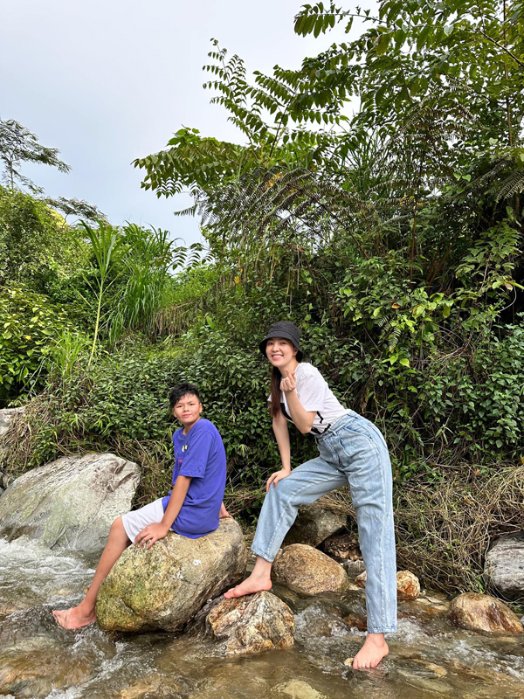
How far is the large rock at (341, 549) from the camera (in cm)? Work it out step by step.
Opposite edges: (320, 547), (359, 547)
Real span ≈ 35.5 cm
Apparent span = 359 − 320 = 39 px
Focal length ≈ 460 px
Distance from the camera = focal length × real span / apparent span = 460 × 35.5 / 39 = 418.7 cm
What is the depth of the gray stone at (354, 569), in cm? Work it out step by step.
Opposite edges: (343, 568), (365, 568)
Real span ≈ 18.2 cm
Apparent span = 365 − 343 = 22 px
Distance from the camera = focal length × real span / apparent span = 460 × 18.2 / 22 = 380.5 cm
